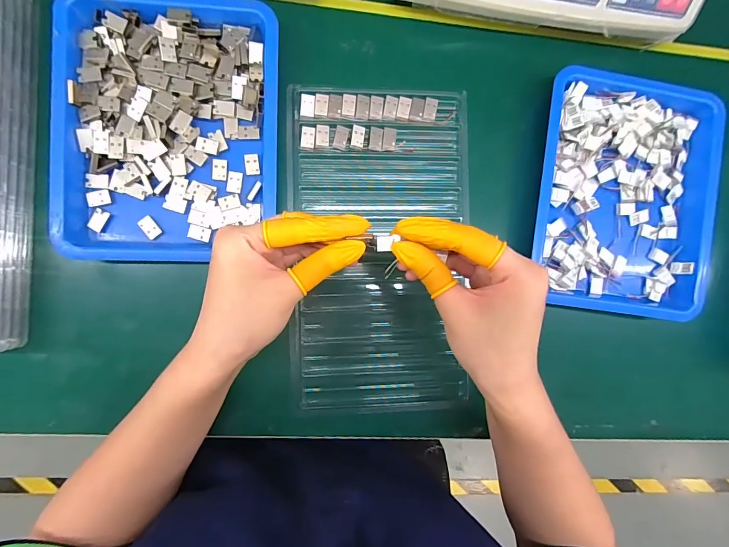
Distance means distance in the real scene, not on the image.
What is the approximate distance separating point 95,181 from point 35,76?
10.1 centimetres

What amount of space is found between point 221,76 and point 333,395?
293 mm

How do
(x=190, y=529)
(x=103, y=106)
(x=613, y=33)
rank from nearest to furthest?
(x=190, y=529) < (x=103, y=106) < (x=613, y=33)

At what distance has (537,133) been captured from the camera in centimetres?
35.6

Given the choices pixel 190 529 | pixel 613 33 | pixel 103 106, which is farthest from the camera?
pixel 613 33

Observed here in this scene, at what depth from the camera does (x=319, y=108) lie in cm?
33.0

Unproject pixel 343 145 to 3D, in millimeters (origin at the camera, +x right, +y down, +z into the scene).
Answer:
(-19, -115, 331)

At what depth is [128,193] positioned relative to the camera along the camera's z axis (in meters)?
0.31

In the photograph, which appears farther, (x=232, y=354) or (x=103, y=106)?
(x=103, y=106)

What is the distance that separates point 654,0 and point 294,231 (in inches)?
14.86

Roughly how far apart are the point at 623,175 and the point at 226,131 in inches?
14.71

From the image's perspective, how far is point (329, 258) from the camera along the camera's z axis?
23.6cm

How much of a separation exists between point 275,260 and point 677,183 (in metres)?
0.39

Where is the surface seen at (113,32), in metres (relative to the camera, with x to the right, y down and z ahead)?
(-0.205, -0.197, 0.304)

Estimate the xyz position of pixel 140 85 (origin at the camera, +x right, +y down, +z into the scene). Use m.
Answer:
(-0.184, -0.154, 0.305)

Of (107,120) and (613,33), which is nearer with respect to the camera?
(107,120)

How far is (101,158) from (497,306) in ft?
1.07

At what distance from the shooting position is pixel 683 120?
36.2cm

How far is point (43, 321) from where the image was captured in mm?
316

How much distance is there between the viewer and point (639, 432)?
0.37 m

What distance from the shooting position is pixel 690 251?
35.7cm

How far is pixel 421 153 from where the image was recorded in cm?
34.3

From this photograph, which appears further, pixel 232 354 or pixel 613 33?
pixel 613 33
